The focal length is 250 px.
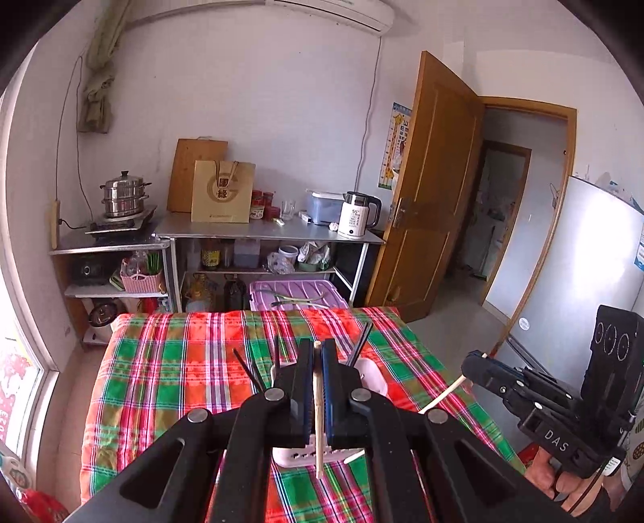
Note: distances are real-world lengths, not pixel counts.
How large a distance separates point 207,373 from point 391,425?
44.3 centimetres

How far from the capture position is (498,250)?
10.408 ft

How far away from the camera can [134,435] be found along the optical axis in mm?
250

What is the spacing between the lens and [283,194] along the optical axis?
149.5cm

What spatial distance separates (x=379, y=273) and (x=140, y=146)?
1.685 metres

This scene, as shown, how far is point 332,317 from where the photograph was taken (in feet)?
2.182

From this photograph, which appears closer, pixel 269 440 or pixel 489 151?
pixel 269 440

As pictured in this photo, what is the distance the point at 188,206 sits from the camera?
1255 millimetres

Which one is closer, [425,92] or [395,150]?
[425,92]

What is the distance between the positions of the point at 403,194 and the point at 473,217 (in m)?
2.493

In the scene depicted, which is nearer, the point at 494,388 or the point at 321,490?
the point at 494,388

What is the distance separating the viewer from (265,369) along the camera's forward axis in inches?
18.10

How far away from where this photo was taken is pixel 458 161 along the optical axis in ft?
4.466

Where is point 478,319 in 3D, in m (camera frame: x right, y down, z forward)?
(1.740, 0.413, 2.281)

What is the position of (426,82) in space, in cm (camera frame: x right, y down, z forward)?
(61.1, -113.7, 96.3)

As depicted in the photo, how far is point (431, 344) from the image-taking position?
5.875 feet

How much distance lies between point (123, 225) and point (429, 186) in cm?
168.5
